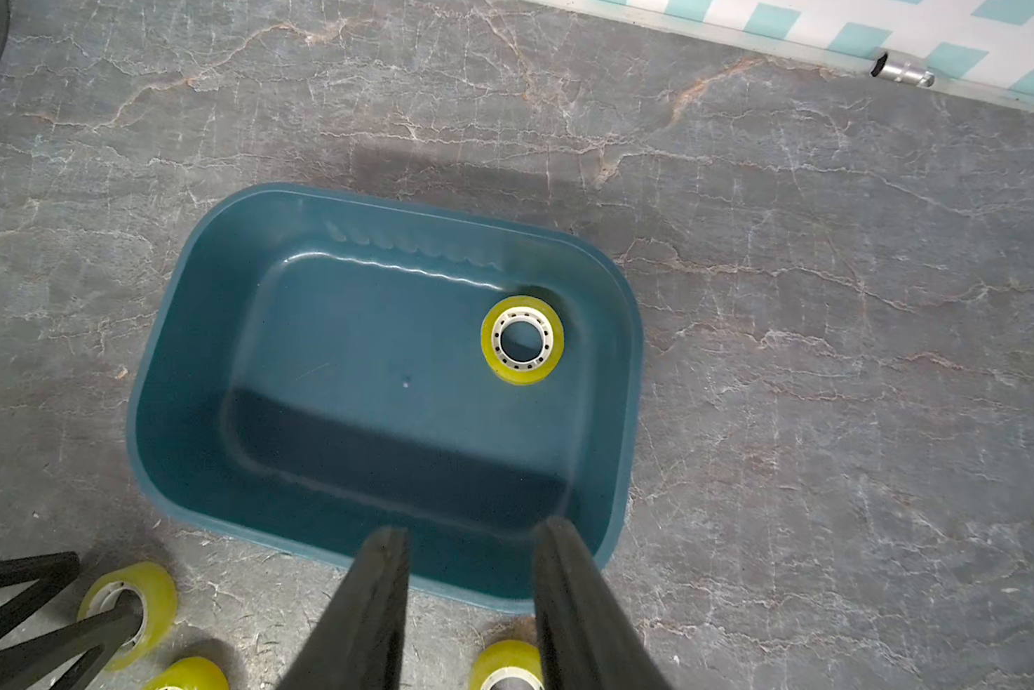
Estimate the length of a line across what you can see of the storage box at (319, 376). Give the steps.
Physical span ≈ 24.9 cm
Opposite edges: (149, 340), (635, 444)
Span in pixels = √((635 - 149)² + (444 - 340)²) = 497 px
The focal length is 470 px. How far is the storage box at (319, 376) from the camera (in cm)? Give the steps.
Distance = focal length × physical span / span in pixels = 470 × 24.9 / 497 = 23.5 cm
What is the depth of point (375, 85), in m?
0.352
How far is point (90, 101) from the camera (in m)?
0.370
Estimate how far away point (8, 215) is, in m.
0.350
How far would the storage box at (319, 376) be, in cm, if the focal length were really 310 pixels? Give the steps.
Distance = focal length × physical span / span in pixels = 310 × 24.9 / 497 = 15.5 cm
